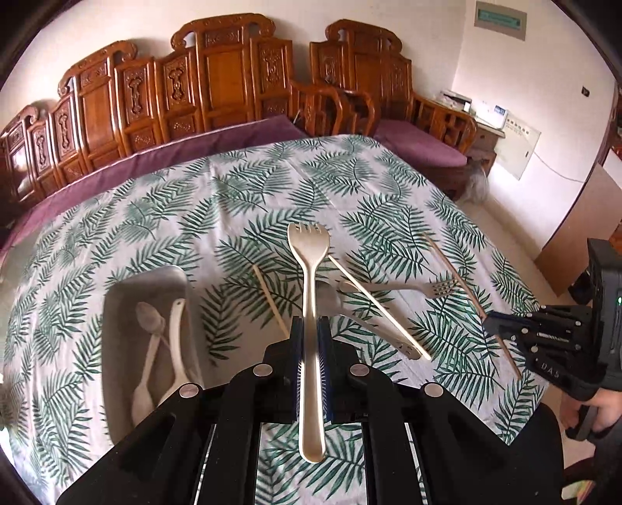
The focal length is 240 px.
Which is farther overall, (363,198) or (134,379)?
(363,198)

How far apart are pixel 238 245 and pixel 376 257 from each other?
8.08 inches

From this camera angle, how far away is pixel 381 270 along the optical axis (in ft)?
1.09

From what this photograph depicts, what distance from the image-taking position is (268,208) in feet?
1.32

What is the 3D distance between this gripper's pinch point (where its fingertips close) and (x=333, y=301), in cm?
16.6

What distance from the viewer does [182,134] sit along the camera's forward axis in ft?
3.07

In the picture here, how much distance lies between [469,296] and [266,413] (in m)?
0.35

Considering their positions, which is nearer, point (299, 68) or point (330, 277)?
point (330, 277)

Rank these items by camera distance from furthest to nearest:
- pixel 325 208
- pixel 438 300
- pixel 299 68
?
pixel 299 68 → pixel 325 208 → pixel 438 300

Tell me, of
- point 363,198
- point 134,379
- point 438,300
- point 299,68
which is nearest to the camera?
point 134,379

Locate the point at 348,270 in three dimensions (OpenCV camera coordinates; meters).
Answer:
(0.052, 0.008, 0.329)

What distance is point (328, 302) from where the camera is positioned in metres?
0.29

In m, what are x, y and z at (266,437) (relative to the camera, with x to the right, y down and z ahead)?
(-0.043, 0.171, 0.188)

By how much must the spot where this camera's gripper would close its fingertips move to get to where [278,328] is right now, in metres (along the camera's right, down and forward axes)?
(-0.036, 0.039, 0.137)

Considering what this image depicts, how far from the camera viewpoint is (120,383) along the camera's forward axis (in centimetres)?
17.7

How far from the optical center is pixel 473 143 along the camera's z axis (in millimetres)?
933

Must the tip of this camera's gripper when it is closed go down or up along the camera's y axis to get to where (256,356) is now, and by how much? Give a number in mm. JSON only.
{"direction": "down", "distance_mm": 66}

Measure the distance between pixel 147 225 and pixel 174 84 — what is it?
3.103ft

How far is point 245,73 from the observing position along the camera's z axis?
85.7cm

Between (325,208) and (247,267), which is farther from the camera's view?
(325,208)

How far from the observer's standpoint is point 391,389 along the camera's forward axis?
68 millimetres

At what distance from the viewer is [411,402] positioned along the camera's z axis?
67mm

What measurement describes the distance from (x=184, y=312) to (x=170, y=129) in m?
1.10

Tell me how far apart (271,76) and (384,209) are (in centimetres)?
103.0

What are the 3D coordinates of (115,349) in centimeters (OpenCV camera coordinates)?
(-22.6, 9.8, 19.5)

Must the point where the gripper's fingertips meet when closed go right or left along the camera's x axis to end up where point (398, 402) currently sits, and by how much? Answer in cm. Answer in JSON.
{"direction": "right", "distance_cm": 2.7}

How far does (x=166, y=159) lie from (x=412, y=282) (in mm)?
967
